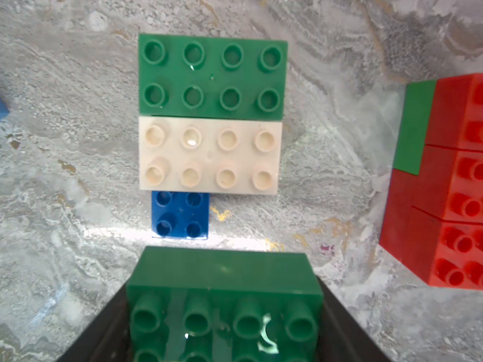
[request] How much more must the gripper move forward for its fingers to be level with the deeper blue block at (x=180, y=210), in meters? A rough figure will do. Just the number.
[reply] 0.04
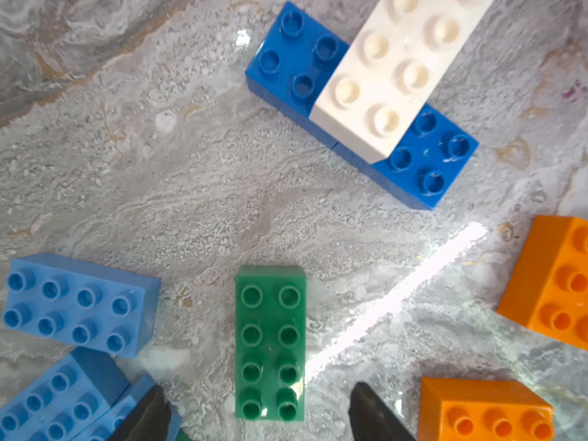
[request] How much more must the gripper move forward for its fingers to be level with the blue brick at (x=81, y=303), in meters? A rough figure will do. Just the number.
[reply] 0.04
